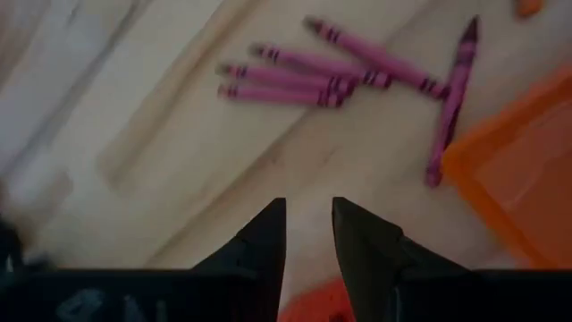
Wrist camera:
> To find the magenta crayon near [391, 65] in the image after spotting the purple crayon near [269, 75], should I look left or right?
right
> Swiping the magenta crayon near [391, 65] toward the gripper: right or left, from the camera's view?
left
